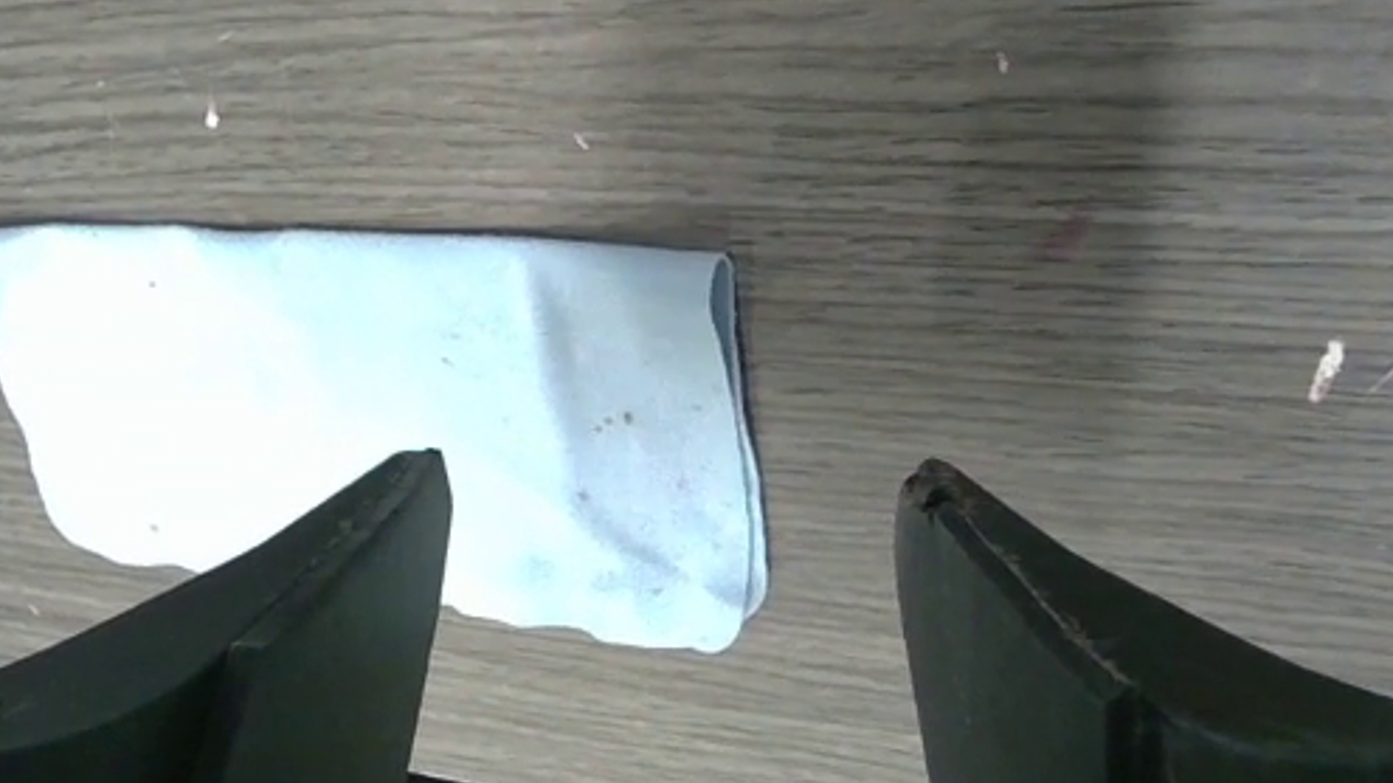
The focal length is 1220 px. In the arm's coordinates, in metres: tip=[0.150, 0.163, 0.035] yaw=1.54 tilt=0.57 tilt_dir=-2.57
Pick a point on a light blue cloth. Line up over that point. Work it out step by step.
Light blue cloth: pixel (232, 364)
Spot straight below the gripper: (729, 396)
Error right in the picture ≈ -0.087 m
Error up in the picture ≈ -0.009 m, after correcting for the viewing angle (in raw pixels, the point is above the landing spot)
Picture right, in the arm's axes = (cos(yaw), sin(yaw)) = (cos(1.54), sin(1.54)) = (0.031, 1.000)
Picture up, in the arm's axes = (-sin(yaw), cos(yaw)) = (-1.000, 0.031)
Move = error right * picture right + error up * picture up = -0.087 * (0.031, 1.000) + (-0.009) * (-1.000, 0.031) = (0.006, -0.087) m
Target = tip + move = (0.150, 0.163) + (0.006, -0.087) = (0.156, 0.076) m
Length of the move = sqrt(0.006^2 + (-0.087)^2) = 0.087 m
Lined up before the move (within 0.02 m)? 0.087 >= 0.02, so no
